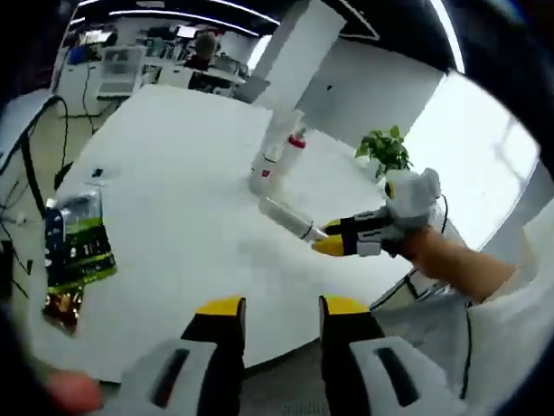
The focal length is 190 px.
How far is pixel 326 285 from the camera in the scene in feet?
1.272

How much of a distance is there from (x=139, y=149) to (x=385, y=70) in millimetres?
3573

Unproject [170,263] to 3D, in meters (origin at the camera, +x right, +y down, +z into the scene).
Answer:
(-0.135, 0.069, 0.206)

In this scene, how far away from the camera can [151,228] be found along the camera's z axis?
0.217m

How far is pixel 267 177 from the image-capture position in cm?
41.7

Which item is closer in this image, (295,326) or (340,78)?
(295,326)

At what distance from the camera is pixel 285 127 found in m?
0.367

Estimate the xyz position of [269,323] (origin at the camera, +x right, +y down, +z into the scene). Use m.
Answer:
(-0.012, 0.166, 0.240)

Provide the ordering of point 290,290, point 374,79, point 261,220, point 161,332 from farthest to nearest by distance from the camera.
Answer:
point 374,79, point 261,220, point 290,290, point 161,332

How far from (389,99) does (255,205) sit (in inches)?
123.82

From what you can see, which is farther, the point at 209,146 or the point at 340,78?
the point at 340,78

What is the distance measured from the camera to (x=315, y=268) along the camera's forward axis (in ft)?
1.326

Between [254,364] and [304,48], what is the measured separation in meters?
3.748

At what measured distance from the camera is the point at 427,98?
1.862 meters

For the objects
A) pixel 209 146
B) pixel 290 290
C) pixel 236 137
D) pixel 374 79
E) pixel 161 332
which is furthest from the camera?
pixel 374 79

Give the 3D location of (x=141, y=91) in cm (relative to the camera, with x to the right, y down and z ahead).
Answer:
(-43.1, -36.7, 40.2)

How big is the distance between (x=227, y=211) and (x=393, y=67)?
3.577 m

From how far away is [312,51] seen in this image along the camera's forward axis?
2.429 m

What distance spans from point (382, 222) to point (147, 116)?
563 millimetres

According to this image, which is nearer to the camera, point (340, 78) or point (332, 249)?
point (332, 249)

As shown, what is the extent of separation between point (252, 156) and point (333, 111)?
3.029 meters

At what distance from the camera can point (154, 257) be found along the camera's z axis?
19.7 centimetres

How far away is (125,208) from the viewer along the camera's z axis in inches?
7.94
